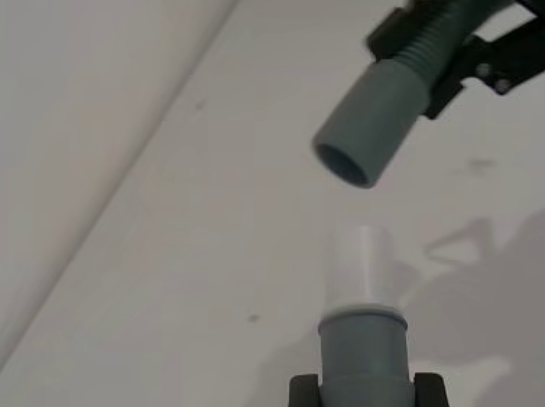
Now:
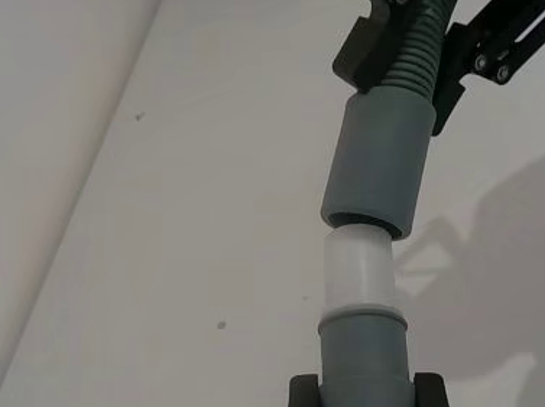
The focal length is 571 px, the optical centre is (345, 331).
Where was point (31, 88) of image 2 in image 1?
[112, 63]
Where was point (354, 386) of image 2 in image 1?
moved
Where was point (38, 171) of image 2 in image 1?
[104, 142]
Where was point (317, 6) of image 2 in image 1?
hidden
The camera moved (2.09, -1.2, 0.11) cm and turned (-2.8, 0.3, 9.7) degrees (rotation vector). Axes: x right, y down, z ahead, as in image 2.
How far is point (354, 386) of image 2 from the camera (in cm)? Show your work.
Same point in image 1: it moved, so can't triangulate
Estimated depth ≈ 16.2 cm
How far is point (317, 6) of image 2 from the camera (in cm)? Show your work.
Same point in image 1: hidden, so can't triangulate
Estimated depth ≈ 47.4 cm
